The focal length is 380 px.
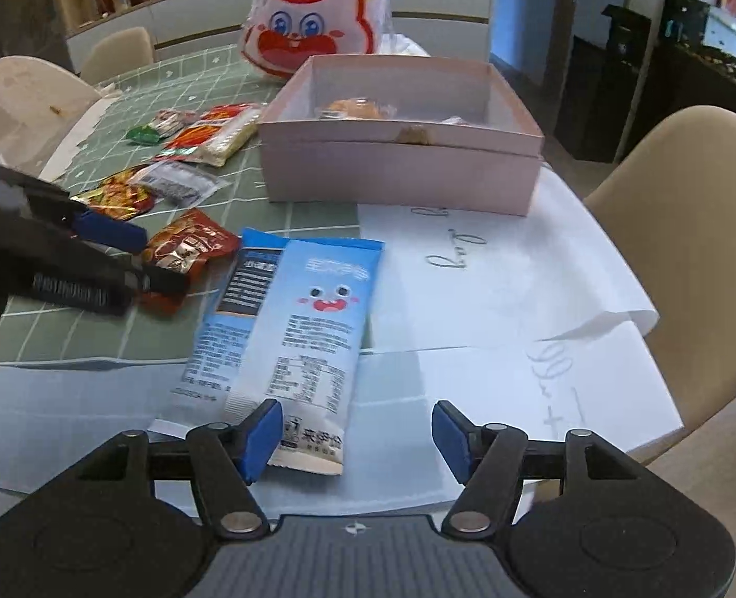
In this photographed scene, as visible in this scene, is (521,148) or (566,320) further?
(521,148)

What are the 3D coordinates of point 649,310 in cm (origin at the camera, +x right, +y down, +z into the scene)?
(17.5, 0.5, 19.5)

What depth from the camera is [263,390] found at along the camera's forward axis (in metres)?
0.176

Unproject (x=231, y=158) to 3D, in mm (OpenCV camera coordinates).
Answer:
(-129, -136, 339)

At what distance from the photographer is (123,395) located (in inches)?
7.06

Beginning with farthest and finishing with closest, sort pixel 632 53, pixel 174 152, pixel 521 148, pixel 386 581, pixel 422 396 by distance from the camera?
pixel 632 53, pixel 174 152, pixel 521 148, pixel 422 396, pixel 386 581

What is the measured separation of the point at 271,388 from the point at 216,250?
105mm

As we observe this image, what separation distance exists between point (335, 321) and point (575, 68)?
7.919ft

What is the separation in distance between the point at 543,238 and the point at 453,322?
0.105m

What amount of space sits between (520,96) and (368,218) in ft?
9.740

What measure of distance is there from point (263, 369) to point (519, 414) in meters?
0.127

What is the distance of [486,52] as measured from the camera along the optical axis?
4.141 feet

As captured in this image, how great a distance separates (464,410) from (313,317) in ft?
0.293

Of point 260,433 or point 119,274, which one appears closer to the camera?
point 260,433

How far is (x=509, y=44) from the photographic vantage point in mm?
2852

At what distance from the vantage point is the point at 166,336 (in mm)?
205

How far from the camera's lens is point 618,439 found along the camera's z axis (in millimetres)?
157

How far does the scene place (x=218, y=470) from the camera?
0.070 metres

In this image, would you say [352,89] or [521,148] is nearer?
[521,148]

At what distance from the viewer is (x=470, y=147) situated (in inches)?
9.51

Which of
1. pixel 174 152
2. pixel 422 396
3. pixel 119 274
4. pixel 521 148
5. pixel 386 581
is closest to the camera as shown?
pixel 386 581

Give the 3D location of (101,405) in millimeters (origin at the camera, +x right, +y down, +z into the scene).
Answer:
(-150, 58, 174)

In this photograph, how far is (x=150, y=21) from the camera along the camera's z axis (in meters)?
1.024
